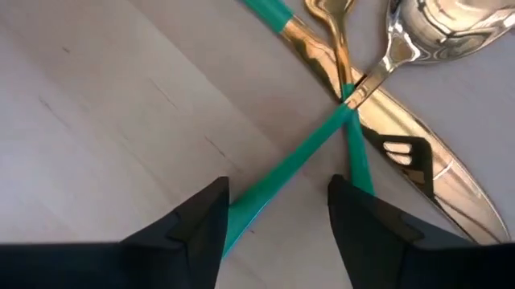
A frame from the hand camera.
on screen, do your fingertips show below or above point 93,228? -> Above.
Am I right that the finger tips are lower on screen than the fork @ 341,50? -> Yes.
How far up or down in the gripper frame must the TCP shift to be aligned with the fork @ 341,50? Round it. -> 0.05 m up.
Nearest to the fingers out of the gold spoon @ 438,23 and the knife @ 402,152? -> The knife.
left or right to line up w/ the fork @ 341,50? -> Right.
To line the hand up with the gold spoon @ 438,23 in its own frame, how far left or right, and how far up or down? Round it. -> 0.06 m right / 0.06 m up.
